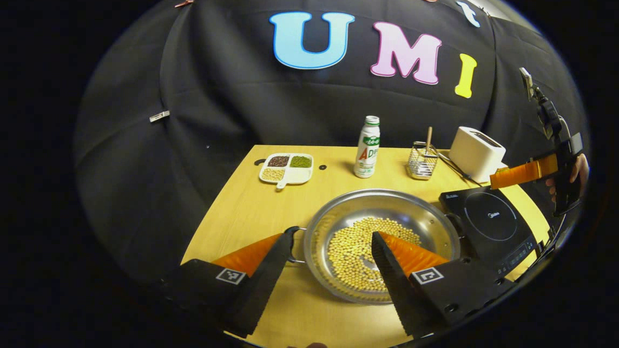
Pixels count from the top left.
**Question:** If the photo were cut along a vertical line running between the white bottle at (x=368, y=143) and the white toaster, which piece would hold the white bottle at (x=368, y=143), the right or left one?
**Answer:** Left.

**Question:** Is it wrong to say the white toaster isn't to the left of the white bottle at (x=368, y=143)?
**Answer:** No.

